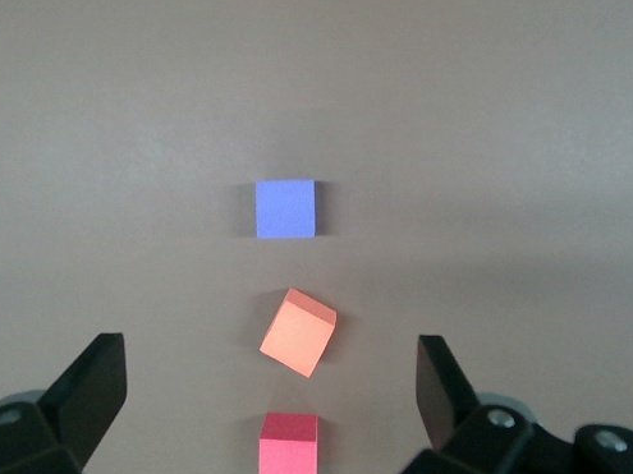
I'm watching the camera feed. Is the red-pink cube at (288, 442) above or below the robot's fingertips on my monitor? The red-pink cube at (288, 442) appears below the robot's fingertips in the photo.
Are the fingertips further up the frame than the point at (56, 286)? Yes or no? No.
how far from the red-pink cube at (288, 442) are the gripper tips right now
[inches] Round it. Estimated at 17 inches.
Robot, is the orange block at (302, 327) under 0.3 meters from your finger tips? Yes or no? no
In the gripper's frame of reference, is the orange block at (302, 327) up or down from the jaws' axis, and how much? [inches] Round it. The gripper should go 5 inches down.
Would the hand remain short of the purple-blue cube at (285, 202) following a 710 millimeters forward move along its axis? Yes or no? no
